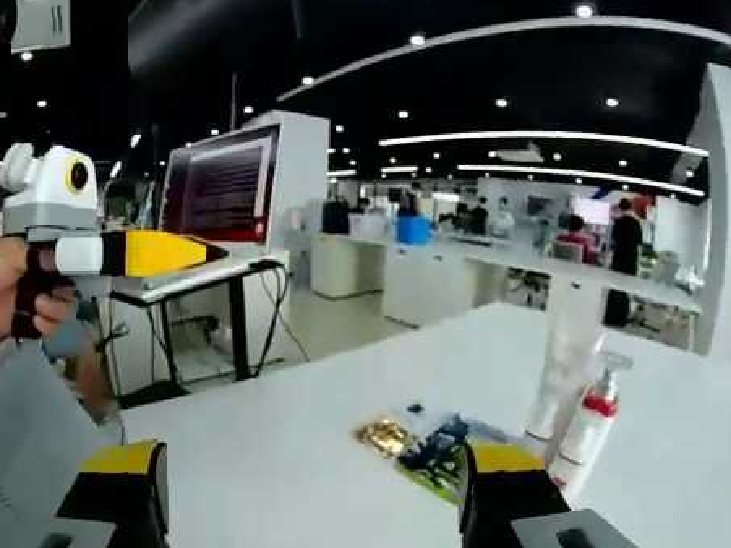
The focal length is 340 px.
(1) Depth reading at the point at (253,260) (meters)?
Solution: Depth: 0.52 m.
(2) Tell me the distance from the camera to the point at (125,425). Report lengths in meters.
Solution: Looks like 0.33 m.
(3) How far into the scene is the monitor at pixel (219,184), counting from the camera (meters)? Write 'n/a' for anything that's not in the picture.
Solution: I'd say 0.61 m.
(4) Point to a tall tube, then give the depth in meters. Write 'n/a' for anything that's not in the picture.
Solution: (564,368), 0.28 m
